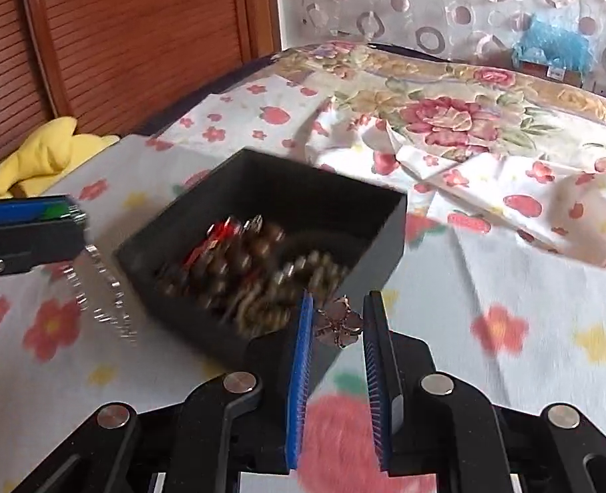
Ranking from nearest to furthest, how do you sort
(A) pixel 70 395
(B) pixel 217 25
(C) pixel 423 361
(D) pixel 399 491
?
(C) pixel 423 361
(D) pixel 399 491
(A) pixel 70 395
(B) pixel 217 25

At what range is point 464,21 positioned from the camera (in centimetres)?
164.5

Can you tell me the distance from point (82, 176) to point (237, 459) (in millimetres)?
426

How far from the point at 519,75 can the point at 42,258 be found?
4.464ft

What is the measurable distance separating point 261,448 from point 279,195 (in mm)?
230

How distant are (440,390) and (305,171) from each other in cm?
20.7

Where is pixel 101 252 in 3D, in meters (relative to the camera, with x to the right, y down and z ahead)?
(-0.167, 0.009, 0.313)

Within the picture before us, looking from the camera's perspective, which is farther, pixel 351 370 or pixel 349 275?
pixel 351 370

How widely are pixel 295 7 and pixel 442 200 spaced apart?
1843mm

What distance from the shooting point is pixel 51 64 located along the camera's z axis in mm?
727

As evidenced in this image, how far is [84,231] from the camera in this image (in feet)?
0.469

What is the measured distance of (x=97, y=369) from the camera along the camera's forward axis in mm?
232

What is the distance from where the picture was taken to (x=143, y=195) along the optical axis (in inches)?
14.37

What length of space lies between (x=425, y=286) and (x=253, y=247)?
0.110 m

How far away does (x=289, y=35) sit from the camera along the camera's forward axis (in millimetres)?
2183

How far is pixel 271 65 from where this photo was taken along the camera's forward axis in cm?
121.6

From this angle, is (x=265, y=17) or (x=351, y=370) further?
(x=265, y=17)

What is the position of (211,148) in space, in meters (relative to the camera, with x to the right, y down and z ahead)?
(-0.194, -0.202, 0.837)

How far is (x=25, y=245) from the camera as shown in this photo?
12.5cm

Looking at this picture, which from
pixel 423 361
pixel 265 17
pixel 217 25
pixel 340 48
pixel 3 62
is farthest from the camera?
pixel 265 17

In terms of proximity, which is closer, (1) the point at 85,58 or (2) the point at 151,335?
(2) the point at 151,335

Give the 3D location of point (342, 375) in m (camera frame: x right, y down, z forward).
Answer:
(0.020, 0.071, 0.218)

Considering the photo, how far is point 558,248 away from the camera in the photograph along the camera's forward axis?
1.949 ft
